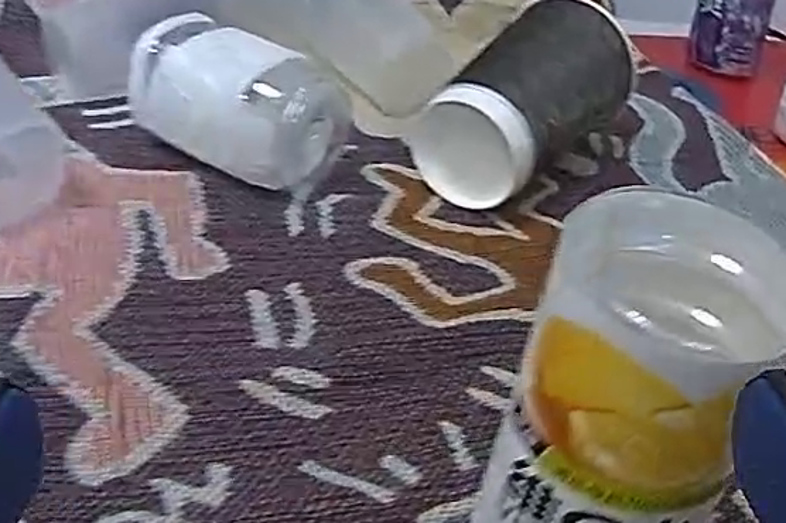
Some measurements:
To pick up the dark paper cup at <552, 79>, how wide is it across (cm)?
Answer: 6.8 centimeters.
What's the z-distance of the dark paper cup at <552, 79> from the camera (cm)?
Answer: 45.6 centimeters.
